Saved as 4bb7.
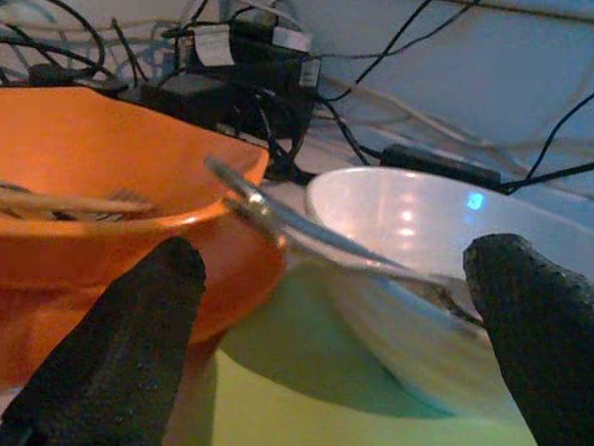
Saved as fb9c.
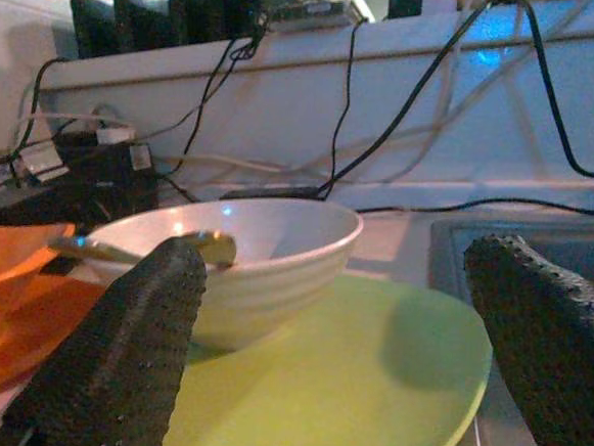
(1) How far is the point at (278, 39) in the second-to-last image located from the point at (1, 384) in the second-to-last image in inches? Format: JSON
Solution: {"result_in": 18.6}
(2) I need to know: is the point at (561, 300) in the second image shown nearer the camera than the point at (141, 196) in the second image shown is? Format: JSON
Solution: {"result": true}
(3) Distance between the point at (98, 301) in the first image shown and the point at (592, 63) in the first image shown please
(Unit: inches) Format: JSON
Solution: {"result_in": 18.8}
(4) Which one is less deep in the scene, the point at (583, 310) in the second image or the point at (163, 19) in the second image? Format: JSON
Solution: {"result": "point at (583, 310) in the second image"}
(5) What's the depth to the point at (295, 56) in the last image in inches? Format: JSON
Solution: {"result_in": 20.9}
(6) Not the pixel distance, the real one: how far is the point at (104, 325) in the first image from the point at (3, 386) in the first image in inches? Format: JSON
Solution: {"result_in": 4.0}
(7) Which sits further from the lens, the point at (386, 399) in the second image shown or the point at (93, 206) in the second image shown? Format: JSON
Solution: {"result": "point at (93, 206) in the second image shown"}
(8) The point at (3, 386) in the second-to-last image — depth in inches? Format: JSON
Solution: {"result_in": 5.4}
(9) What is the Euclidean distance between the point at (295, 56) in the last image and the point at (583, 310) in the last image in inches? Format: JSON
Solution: {"result_in": 20.6}
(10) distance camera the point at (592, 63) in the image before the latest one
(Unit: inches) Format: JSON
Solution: {"result_in": 15.3}
